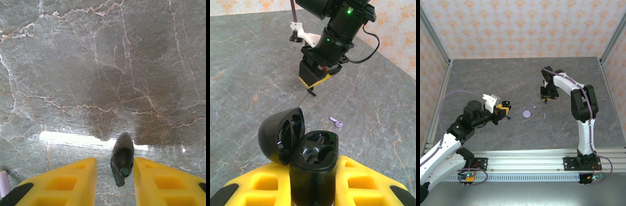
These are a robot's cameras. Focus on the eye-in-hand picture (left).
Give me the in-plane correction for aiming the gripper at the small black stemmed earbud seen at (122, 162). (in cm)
0.4 right, 0.0 up
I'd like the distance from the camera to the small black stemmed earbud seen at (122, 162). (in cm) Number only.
9.4
